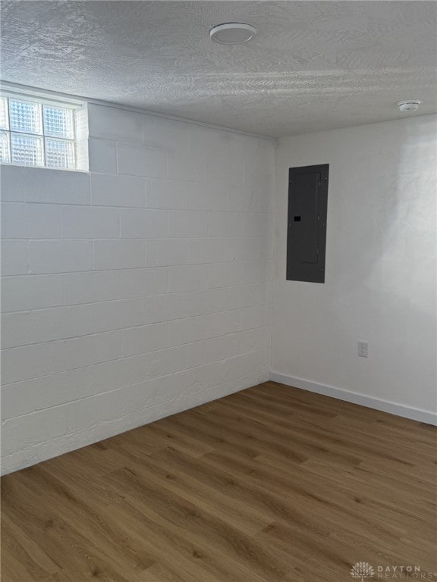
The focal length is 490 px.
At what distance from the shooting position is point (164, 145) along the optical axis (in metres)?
3.60

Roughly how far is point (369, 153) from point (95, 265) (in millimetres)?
2287

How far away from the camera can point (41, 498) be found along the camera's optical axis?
8.80 ft

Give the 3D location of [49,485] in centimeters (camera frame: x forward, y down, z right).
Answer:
(281, 111, -96)

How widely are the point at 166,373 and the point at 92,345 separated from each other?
71 cm

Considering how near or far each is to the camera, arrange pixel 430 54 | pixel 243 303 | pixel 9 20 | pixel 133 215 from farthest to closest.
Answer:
pixel 243 303 > pixel 133 215 > pixel 430 54 > pixel 9 20

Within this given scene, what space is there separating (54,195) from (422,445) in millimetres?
2912

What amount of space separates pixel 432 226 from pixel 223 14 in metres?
2.41

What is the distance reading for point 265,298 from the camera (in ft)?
15.0

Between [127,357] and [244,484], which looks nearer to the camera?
[244,484]

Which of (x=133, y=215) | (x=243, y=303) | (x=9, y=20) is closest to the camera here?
(x=9, y=20)

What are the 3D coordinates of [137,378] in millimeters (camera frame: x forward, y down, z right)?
(3588, 640, -590)

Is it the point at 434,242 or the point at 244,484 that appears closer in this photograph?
the point at 244,484

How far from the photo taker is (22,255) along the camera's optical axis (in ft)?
9.52

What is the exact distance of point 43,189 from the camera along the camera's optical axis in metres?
2.97

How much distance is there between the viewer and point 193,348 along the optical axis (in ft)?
13.0

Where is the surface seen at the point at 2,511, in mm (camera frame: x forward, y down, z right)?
(2564, 1150, -1126)

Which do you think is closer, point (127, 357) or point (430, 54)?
point (430, 54)

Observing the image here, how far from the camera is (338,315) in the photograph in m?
4.19

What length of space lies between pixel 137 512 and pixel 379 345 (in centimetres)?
232

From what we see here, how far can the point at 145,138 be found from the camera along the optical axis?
3479mm

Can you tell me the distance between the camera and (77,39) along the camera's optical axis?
209 cm

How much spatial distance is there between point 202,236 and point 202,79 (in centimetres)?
146
